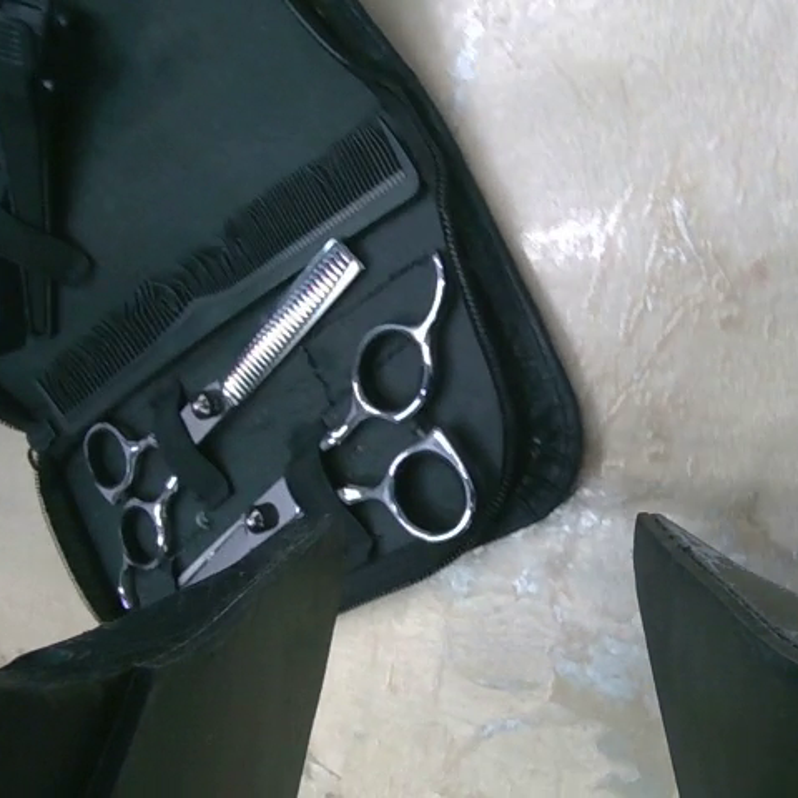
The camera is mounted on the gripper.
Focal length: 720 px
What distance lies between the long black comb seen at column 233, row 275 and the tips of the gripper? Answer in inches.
Around 4 inches.
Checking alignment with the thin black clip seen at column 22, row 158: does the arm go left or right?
Left.
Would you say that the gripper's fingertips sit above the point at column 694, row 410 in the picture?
No.
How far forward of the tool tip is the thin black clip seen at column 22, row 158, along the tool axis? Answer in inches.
Around 4 inches.
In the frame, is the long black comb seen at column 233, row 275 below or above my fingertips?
Above.
